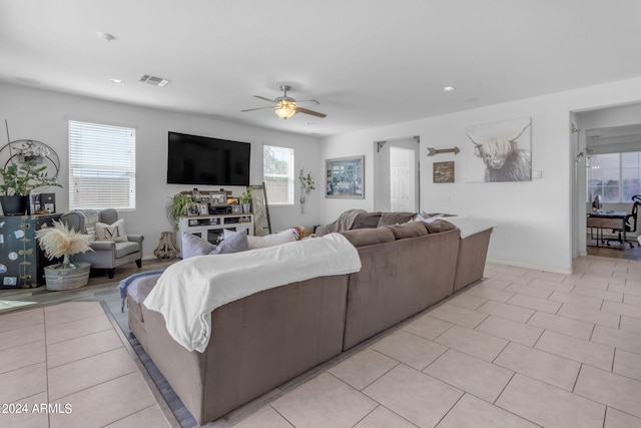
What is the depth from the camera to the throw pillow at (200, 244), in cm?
204.9
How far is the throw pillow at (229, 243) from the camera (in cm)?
202.3
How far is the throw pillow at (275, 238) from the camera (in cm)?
223.0
